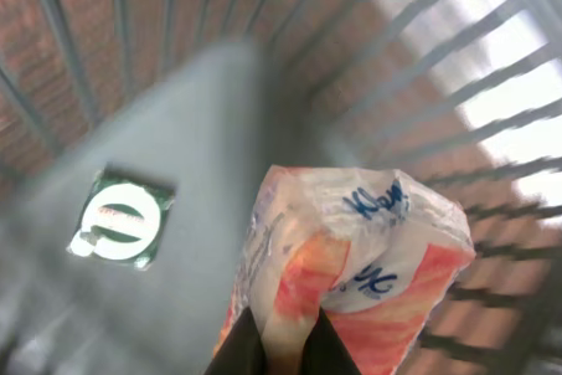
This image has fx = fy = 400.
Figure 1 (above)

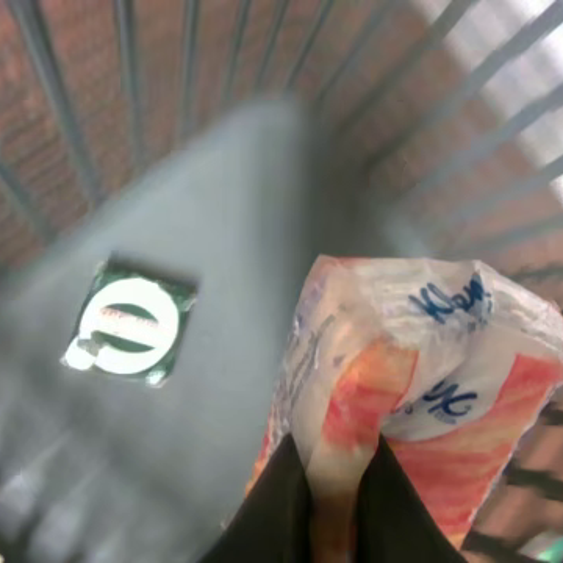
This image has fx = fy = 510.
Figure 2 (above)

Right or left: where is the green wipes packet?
Left.
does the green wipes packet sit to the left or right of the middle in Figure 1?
Left.
